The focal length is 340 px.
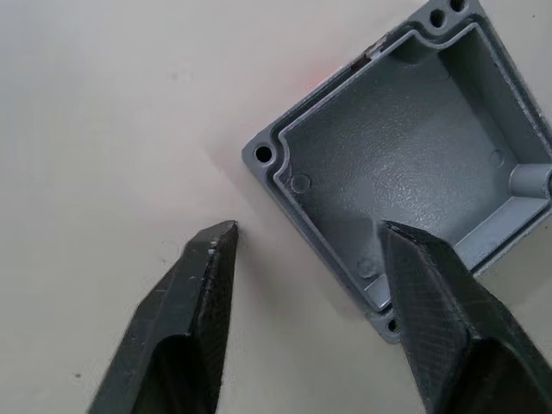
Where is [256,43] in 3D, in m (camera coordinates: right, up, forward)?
(-0.006, 0.049, 0.102)

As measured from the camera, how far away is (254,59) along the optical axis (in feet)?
0.336

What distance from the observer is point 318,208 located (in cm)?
10.6

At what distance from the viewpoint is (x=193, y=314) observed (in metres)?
0.061

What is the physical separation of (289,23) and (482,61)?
5.9 cm

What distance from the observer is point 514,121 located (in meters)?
0.105

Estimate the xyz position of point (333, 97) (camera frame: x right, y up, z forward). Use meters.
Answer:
(0.017, 0.032, 0.100)

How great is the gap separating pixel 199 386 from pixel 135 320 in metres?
0.018

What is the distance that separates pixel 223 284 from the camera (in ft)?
0.257

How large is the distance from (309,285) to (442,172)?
0.057 metres

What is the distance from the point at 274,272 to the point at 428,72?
0.260ft

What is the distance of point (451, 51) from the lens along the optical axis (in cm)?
10.4

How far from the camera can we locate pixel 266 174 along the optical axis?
9.6cm

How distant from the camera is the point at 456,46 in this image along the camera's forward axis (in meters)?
0.102

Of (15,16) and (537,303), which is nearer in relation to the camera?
(15,16)

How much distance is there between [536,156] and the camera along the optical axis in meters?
0.107

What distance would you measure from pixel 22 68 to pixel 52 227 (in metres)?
0.046

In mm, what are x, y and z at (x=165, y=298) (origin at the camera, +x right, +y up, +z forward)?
(-21, -18, 65)

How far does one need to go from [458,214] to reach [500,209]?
15 mm
